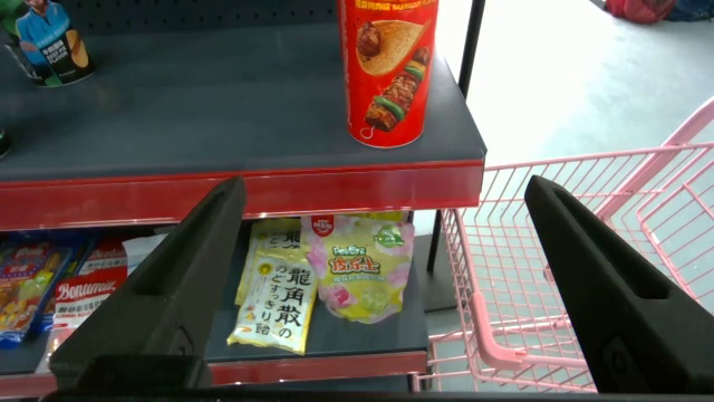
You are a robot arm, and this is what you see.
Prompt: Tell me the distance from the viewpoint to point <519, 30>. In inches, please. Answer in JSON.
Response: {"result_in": 98.6}

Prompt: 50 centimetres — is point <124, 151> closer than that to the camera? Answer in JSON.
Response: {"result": true}

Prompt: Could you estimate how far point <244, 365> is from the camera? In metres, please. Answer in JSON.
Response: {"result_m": 0.608}

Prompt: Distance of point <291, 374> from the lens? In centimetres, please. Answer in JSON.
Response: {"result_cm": 61.9}

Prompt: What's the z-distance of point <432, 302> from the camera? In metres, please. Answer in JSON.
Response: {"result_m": 1.198}

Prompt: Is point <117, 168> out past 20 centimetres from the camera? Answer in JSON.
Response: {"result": true}

